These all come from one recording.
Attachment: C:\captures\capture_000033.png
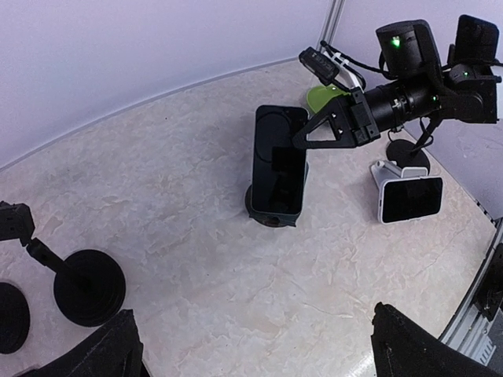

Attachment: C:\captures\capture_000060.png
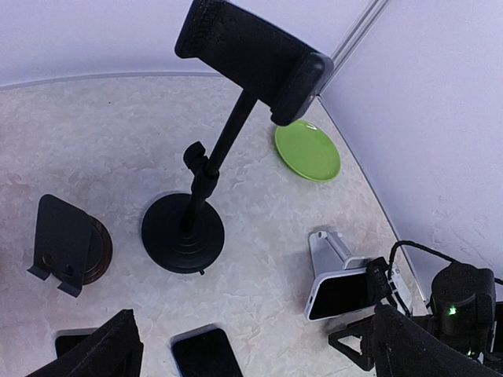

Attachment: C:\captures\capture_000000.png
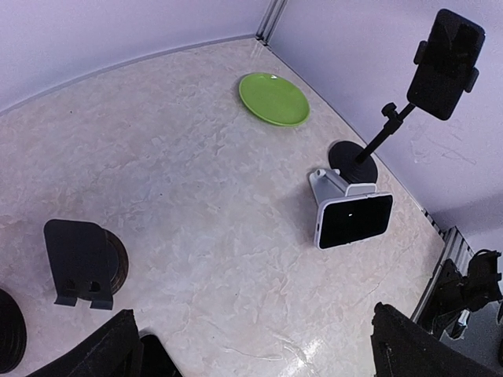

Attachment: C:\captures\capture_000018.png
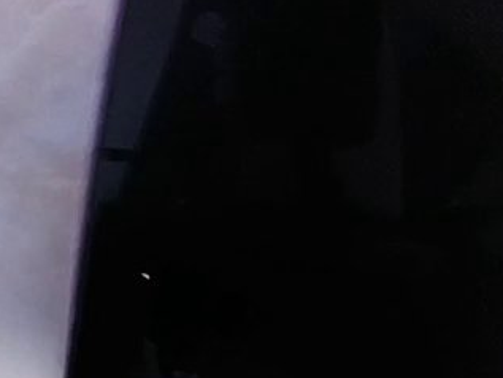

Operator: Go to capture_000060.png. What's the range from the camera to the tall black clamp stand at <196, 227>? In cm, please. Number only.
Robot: 35.7
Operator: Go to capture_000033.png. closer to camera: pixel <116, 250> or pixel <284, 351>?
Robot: pixel <284, 351>
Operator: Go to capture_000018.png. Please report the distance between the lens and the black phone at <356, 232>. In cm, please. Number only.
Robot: 7.9
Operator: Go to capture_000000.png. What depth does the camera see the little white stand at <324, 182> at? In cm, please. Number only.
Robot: 45.9
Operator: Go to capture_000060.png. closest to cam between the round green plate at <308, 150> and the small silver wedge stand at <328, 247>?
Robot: small silver wedge stand
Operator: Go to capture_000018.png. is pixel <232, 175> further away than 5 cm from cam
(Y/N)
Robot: Y
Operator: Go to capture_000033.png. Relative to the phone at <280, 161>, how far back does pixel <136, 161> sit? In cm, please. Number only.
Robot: 9.1
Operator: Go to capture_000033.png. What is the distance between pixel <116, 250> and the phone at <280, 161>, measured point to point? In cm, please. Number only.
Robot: 27.1
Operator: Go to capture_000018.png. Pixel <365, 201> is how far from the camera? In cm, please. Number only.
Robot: 7.8
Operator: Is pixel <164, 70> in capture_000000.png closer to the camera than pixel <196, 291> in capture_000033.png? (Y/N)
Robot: N
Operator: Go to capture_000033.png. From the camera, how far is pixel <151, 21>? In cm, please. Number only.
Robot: 45.2
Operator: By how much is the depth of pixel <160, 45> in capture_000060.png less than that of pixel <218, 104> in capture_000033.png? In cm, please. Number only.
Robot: 9.9
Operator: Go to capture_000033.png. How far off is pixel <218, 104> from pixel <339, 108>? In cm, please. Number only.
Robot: 33.4
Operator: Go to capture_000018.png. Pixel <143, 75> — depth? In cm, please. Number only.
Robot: 7.5
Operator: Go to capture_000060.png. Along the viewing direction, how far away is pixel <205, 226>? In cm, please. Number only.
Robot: 36.6
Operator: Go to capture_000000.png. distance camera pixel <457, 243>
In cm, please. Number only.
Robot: 54.4
